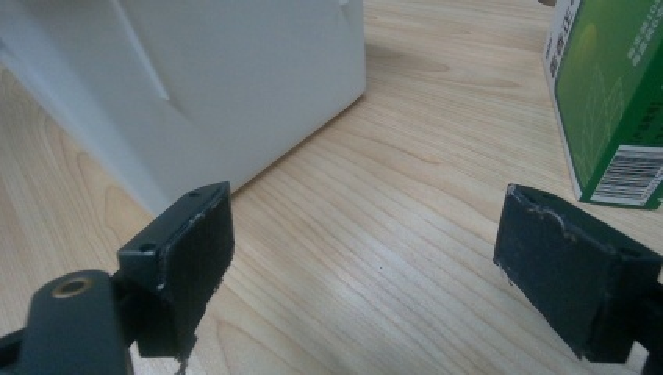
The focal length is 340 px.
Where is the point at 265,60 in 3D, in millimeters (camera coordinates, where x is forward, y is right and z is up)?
(158, -31, 59)

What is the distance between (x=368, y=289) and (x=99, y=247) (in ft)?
0.46

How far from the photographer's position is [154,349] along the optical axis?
0.07 meters

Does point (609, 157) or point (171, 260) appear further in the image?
point (609, 157)

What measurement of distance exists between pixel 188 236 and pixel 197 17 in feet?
0.32

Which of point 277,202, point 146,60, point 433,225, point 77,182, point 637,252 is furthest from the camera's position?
point 77,182

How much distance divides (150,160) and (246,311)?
0.07 meters

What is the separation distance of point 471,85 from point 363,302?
17.2cm

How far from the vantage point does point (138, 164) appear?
0.446 ft

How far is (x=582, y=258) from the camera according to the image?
0.218 ft

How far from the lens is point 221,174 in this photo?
16.8 centimetres

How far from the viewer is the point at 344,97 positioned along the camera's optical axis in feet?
0.71

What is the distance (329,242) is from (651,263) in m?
0.11

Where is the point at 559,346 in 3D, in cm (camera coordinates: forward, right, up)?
(11.3, 7.6, -5.3)

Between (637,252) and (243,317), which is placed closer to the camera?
(637,252)

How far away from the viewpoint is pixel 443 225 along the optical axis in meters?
0.15

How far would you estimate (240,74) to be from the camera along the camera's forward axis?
0.15 m

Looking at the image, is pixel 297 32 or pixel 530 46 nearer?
pixel 297 32

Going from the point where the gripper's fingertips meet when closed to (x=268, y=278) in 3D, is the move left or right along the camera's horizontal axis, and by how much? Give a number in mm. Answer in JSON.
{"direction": "left", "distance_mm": 36}

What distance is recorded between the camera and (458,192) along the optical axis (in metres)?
0.17

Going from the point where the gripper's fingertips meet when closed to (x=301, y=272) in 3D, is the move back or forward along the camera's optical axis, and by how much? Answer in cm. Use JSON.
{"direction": "forward", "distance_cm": 3.4}

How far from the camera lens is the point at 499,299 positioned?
0.13 meters

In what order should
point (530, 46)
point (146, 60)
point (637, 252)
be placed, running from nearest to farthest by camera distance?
point (637, 252) < point (146, 60) < point (530, 46)

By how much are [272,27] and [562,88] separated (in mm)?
161

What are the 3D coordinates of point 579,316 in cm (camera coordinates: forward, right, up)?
(6.8, 5.0, -2.6)

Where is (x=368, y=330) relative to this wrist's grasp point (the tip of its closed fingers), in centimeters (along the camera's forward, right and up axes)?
(1.3, 0.5, -4.7)

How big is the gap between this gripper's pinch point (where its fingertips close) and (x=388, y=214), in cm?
5.4
